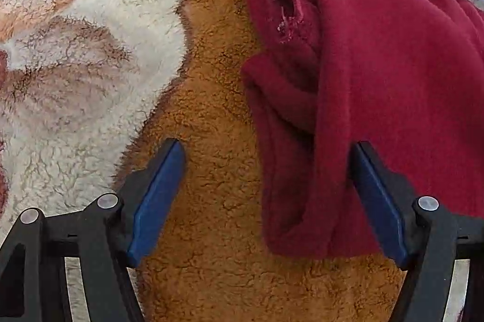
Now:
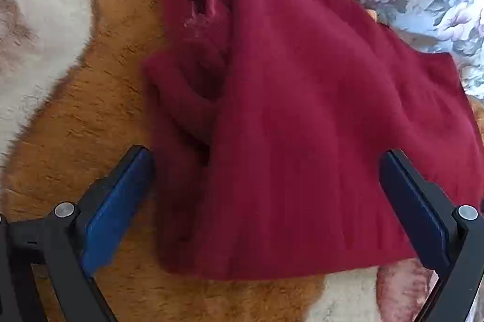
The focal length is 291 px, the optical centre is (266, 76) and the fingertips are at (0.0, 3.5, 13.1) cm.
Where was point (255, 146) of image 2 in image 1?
[358, 126]
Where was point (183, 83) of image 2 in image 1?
[282, 79]
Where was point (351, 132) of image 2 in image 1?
[445, 104]
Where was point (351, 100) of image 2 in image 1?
[441, 73]
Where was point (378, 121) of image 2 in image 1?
[469, 91]
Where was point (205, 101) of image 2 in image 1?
[305, 94]
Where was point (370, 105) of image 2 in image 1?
[459, 77]
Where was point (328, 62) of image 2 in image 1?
[415, 39]
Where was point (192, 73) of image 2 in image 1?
[289, 69]
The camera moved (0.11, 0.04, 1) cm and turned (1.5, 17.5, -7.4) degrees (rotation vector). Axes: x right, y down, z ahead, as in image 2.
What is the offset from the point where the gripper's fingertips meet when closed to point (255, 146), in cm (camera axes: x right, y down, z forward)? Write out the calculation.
In image 1: (358, 126)
Lens distortion: small
Corrected for the turn = (358, 126) rotated by (-1.5, -17.5, 7.4) degrees = (259, 137)
Parallax in y = 137 - 146 = -9 px, too small to triangulate
Depth by eye: about 11.3 cm
Right of the camera = (x - centre x) * depth / focal length = (255 - 266) * 11.3 / 291 = -0.4 cm
Down from the camera = (y - centre y) * depth / focal length = (146 - 76) * 11.3 / 291 = 2.7 cm
Offset = (right, down, depth) - fingertips = (-0.4, 2.7, 11.3) - (0.0, 3.5, 13.1) = (-0.4, -0.8, -1.8) cm
Between the fingers? maybe
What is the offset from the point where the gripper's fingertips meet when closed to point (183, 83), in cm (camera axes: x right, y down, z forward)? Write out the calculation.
In image 1: (282, 79)
Lens distortion: small
Corrected for the turn = (282, 79) rotated by (-1.5, -17.5, 7.4) degrees = (191, 83)
Parallax in x = 191 - 183 = 8 px, too small to triangulate
Depth by eye: about 11.5 cm
Right of the camera = (x - centre x) * depth / focal length = (183 - 266) * 11.5 / 291 = -3.3 cm
Down from the camera = (y - centre y) * depth / focal length = (83 - 76) * 11.5 / 291 = 0.3 cm
Offset = (right, down, depth) - fingertips = (-3.3, 0.3, 11.5) - (0.0, 3.5, 13.1) = (-3.3, -3.2, -1.6) cm
Between the fingers? no
